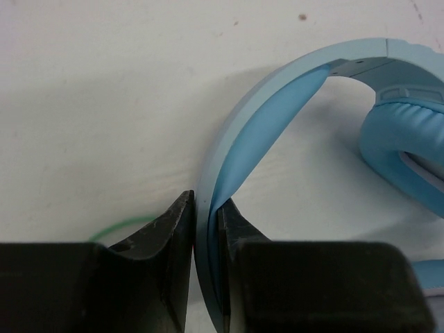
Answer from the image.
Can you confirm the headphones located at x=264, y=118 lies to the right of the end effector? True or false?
True
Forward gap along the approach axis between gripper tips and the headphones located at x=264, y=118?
Roughly 1.1cm
